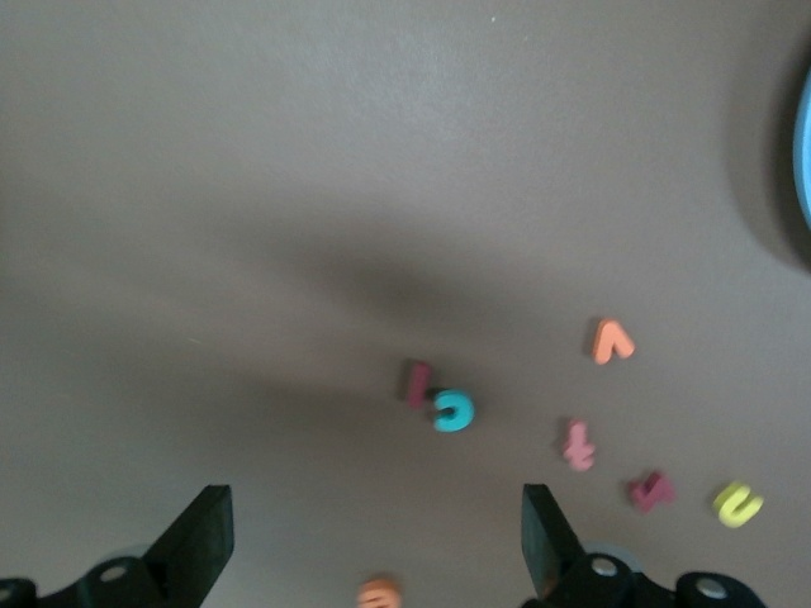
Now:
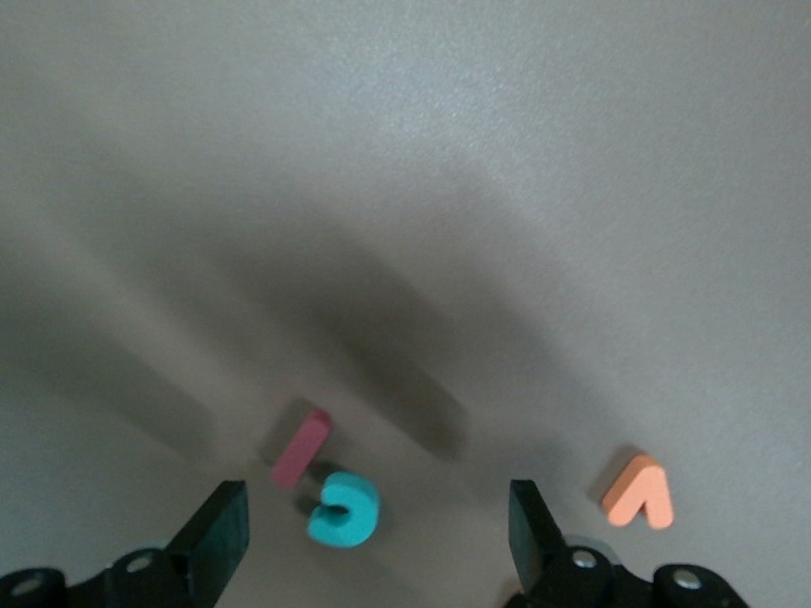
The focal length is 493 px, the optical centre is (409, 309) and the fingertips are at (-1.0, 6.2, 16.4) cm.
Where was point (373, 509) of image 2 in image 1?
[467, 402]
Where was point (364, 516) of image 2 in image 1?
[465, 410]
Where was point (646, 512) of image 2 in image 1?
[616, 349]
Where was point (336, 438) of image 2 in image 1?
[434, 373]
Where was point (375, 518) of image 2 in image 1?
[473, 409]
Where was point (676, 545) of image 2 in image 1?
[640, 363]
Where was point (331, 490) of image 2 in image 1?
[441, 400]
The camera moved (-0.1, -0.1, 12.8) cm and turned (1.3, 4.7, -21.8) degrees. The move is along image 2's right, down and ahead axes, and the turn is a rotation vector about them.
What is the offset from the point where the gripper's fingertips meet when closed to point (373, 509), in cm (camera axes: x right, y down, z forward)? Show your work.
Same point in image 1: (467, 402)
Lens distortion: small
Without the rotation = (467, 402) rotated by (-1.3, -4.7, 21.8) degrees = (387, 420)
Shift in y = 420 − 509 = -89 px
Pixels from centre = 420 − 309 = 111 px
Depth = (focal length × move down − pixels from centre × move ahead) / shift = (493 × (-0.1) − 111 × 12.8) / (-89) = (-49.3 − 1420.8) / (-89) = -1470.1 / (-89) = 16.5 cm
Right of the camera = (x − centre x) × depth / focal length = (373 − 409) × 16.5 / 493 = -1.2 cm
Down from the camera = (y − centre y) × depth / focal length = (509 − 309) × 16.5 / 493 = 6.7 cm
From the fingertips = (right, down, depth) − fingertips = (-1.2, 6.7, 16.5) − (-1.0, 6.2, 16.4) = (-0.2, 0.5, 0.1) cm
Between the fingers? yes
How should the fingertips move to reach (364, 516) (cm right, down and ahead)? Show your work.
Same point in image 1: (465, 410)
Lens distortion: small
Without the rotation = (465, 410) rotated by (-1.3, -4.7, 21.8) degrees = (382, 427)
Shift in y = 427 − 516 = -89 px
Pixels from centre = 427 − 309 = 118 px
Depth = (focal length × move down − pixels from centre × move ahead) / shift = (493 × (-0.1) − 118 × 12.8) / (-89) = (-49.3 − 1510.4) / (-89) = -1559.7 / (-89) = 17.5 cm
Right of the camera = (x − centre x) × depth / focal length = (364 − 409) × 17.5 / 493 = -1.6 cm
Down from the camera = (y − centre y) × depth / focal length = (516 − 309) × 17.5 / 493 = 7.3 cm
From the fingertips = (right, down, depth) − fingertips = (-1.6, 7.3, 17.5) − (-1.0, 6.2, 16.4) = (-0.6, 1.1, 1.1) cm
Between the fingers? maybe
